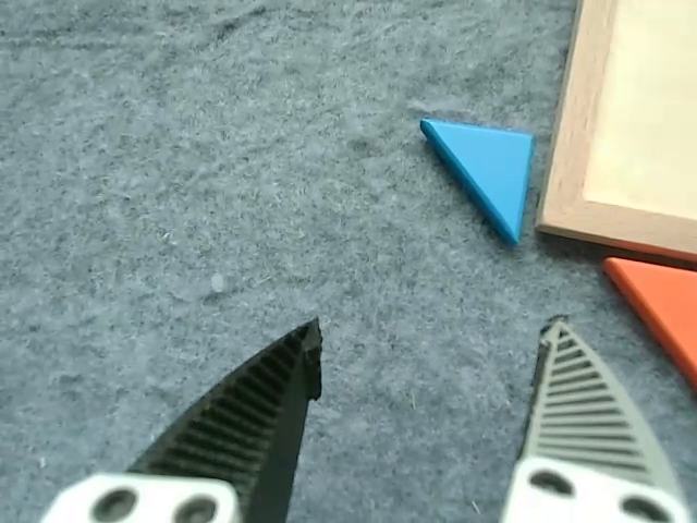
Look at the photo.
What's the camera depth reading for the spot at (624, 131)? Use a full sentence.
Answer:
The range from the camera to the spot at (624, 131) is 14.8 centimetres.
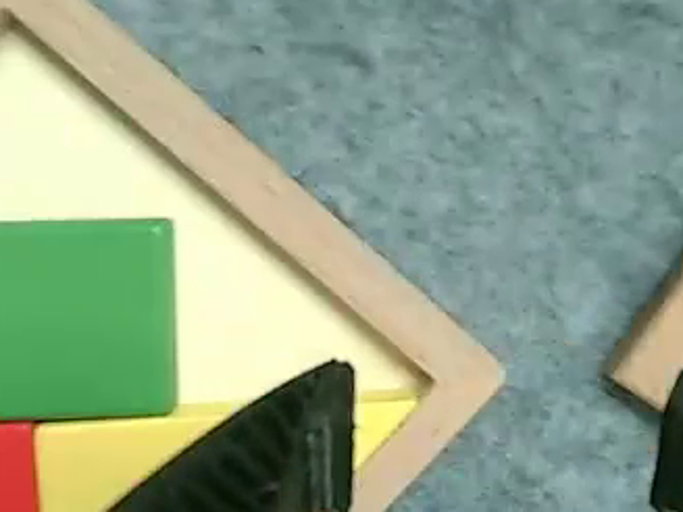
What's the camera depth reading for the spot at (332, 392)? Use a full sentence.
Answer:
The range from the camera to the spot at (332, 392) is 11.6 centimetres.
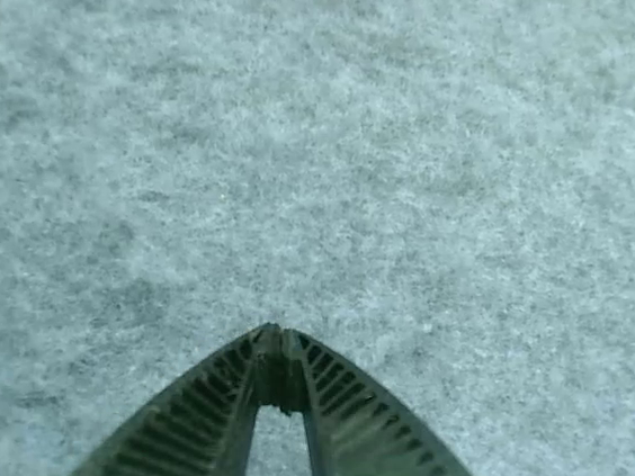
What's the camera depth reading for the spot at (268, 30)? Use a full sentence.
Answer:
The range from the camera to the spot at (268, 30) is 16.1 centimetres.
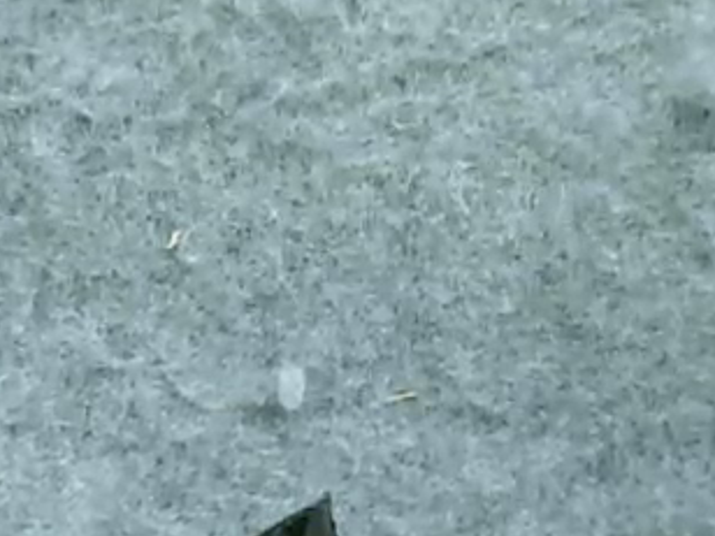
What's the camera depth reading for the spot at (45, 430)? Use a full sentence.
Answer:
The range from the camera to the spot at (45, 430) is 14.7 centimetres.
